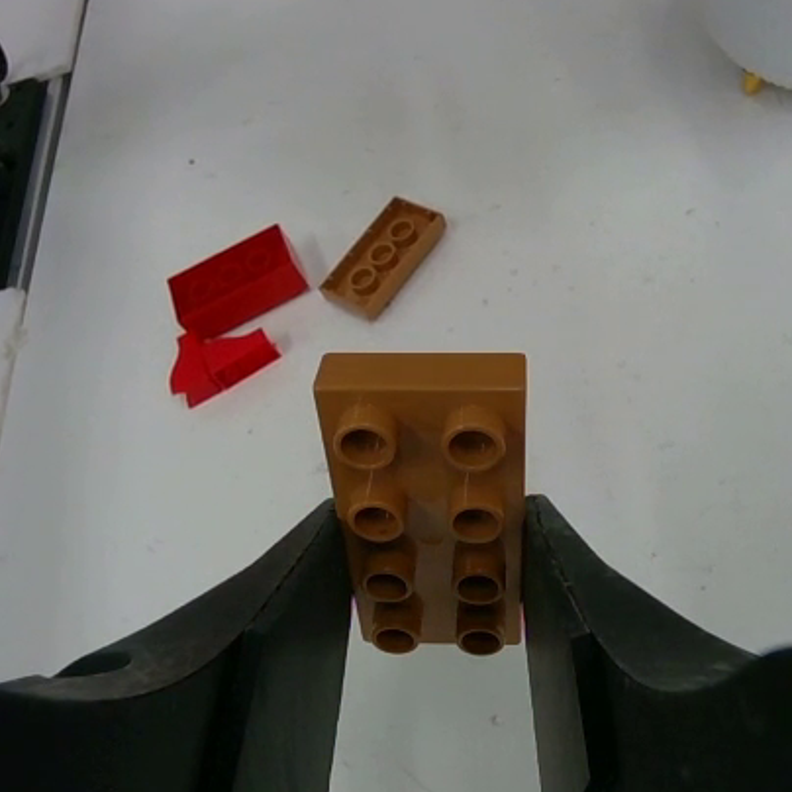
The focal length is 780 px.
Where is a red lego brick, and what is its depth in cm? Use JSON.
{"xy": [251, 277], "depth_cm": 37.9}
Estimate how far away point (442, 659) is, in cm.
28.8
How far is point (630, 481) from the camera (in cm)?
30.3
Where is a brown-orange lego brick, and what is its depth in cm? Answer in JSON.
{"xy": [420, 428], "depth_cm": 11.8}
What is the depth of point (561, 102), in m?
0.412
